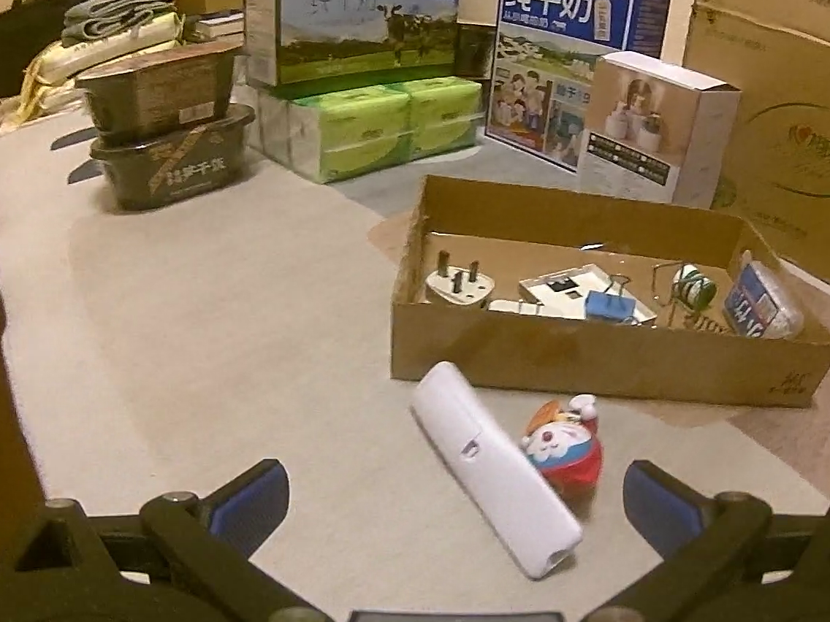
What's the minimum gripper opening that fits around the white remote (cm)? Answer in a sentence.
It measures about 4 cm.
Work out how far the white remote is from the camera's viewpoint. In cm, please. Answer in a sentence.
It's roughly 29 cm from the lens.
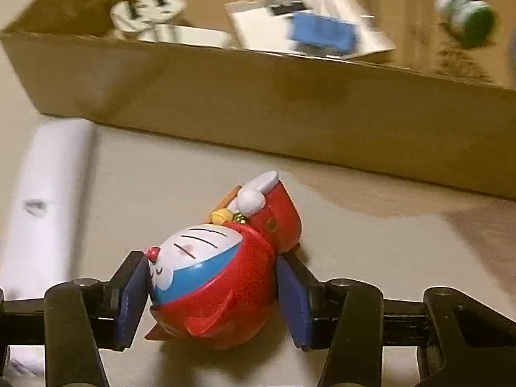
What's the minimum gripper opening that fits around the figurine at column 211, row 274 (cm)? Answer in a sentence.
It measures about 4 cm.
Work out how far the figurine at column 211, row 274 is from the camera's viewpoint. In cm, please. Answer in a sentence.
It's roughly 12 cm from the lens.
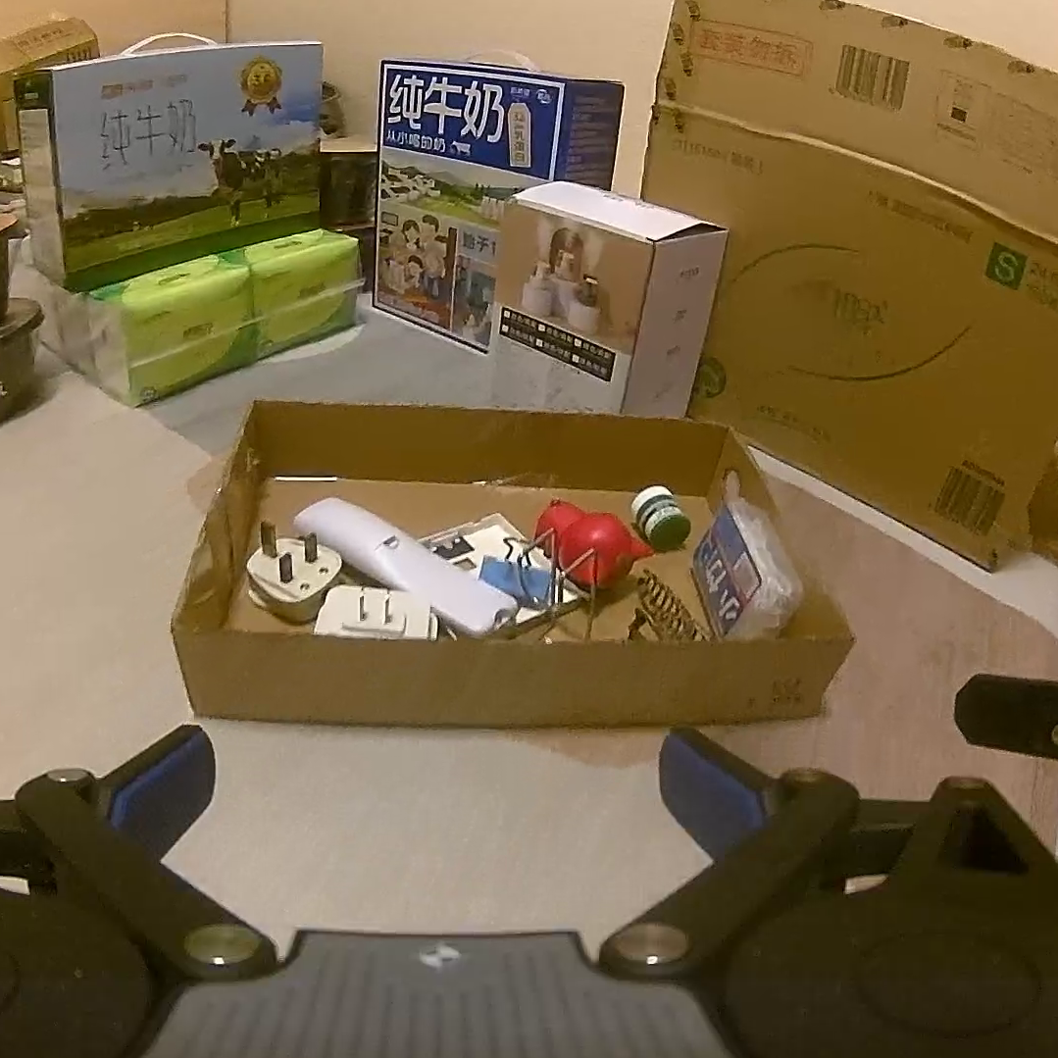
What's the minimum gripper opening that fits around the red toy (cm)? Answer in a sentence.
It measures about 4 cm.
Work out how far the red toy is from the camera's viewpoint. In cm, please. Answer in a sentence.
It's roughly 42 cm from the lens.
